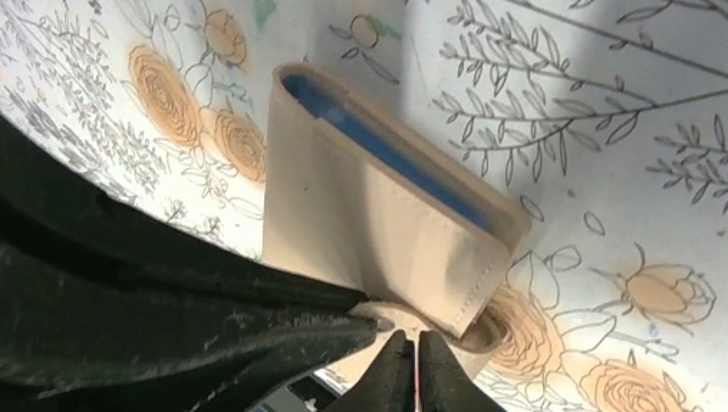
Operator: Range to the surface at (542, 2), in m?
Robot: 0.116 m
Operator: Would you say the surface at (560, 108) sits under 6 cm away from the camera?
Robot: No
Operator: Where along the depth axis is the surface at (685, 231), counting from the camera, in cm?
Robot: 11.8 cm
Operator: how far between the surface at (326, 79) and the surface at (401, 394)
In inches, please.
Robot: 3.6 in
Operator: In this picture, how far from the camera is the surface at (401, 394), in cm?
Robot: 10.7 cm
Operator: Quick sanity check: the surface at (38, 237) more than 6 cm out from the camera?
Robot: Yes
